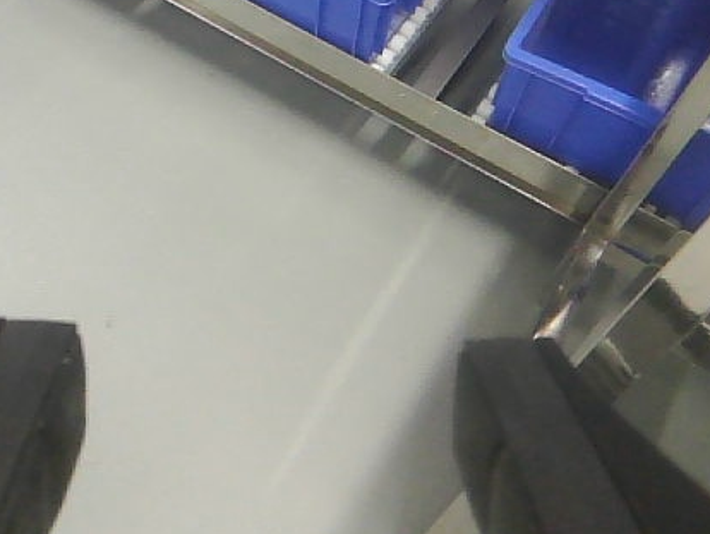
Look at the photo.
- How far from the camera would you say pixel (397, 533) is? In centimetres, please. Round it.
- The camera is 110cm from pixel (397, 533).
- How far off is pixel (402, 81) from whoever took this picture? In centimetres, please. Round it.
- Close to 119cm.
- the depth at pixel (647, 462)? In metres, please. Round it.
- 0.11m.
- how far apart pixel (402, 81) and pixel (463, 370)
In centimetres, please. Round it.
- It's about 109cm.
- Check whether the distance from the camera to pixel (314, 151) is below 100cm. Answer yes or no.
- no
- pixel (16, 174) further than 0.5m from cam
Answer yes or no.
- yes
